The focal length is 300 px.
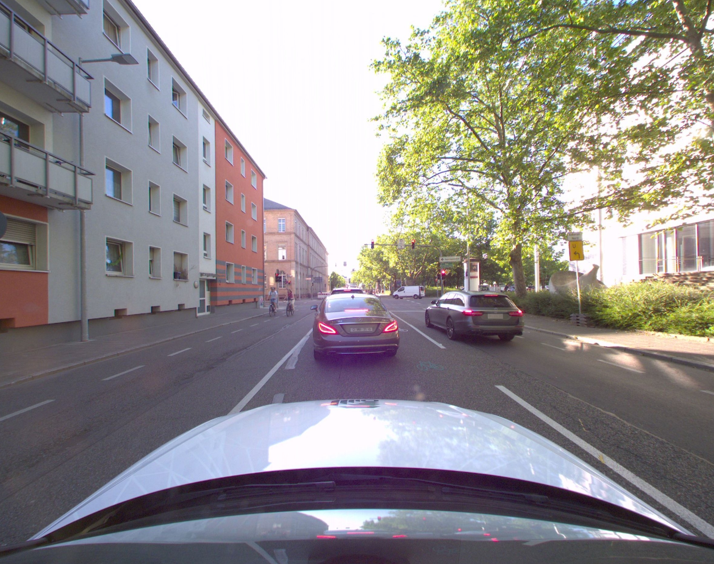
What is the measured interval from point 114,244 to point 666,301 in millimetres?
18830

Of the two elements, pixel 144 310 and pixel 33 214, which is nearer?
pixel 33 214

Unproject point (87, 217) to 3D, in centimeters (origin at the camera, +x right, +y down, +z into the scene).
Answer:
(-868, -206, 935)

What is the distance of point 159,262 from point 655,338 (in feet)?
57.5

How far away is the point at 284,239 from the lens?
146ft

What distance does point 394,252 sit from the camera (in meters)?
52.4

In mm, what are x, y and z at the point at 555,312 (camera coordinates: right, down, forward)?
(8508, 1281, 12890)

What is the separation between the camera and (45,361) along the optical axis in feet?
21.4

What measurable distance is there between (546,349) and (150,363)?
9386mm

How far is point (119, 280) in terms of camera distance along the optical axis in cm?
1052

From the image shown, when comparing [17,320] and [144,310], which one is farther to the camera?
[144,310]

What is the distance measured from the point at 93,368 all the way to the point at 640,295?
14861 mm

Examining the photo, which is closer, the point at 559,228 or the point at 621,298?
the point at 621,298

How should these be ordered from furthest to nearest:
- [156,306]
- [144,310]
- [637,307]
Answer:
1. [156,306]
2. [144,310]
3. [637,307]

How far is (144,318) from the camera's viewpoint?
1201cm

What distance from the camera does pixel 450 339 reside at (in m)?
8.89

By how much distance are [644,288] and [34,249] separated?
18691 millimetres

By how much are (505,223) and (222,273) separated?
1745 cm

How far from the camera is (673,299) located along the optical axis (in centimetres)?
944

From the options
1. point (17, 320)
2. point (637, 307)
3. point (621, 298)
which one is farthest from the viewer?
point (621, 298)

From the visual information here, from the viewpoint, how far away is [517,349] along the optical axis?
24.7 ft

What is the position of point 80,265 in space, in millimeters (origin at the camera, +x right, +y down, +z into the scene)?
(-8615, -499, 9010)

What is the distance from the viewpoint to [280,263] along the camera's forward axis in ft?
146
